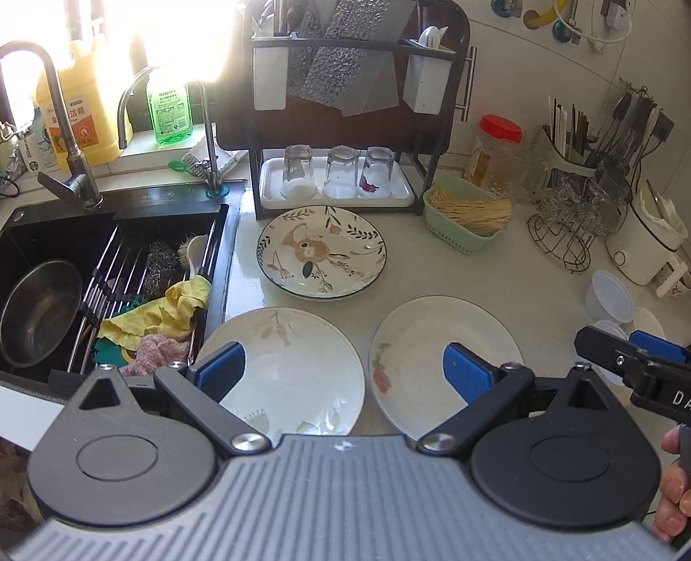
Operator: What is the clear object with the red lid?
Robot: It is a clear plastic jar.
Operator: How much greater is the camera distance to the pale countertop at [440, 276] than to the spot at pixel [470, 437]?
Robot: 42.2 centimeters
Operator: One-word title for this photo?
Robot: Kitchen
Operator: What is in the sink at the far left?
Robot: a metal bowl
